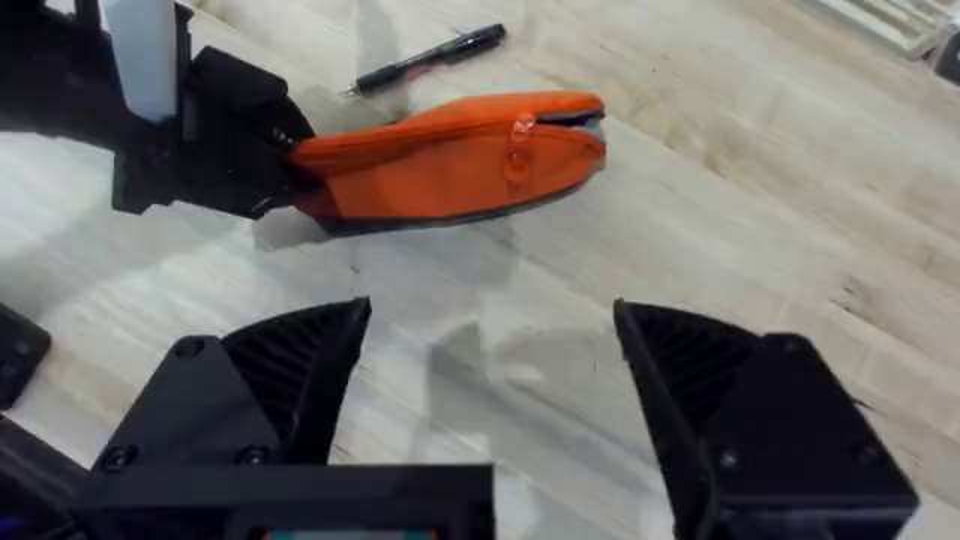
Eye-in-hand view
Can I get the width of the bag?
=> roughly 8.1 centimetres
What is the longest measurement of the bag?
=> Probably 19.4 centimetres.
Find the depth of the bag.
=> 36.1 centimetres, roughly.
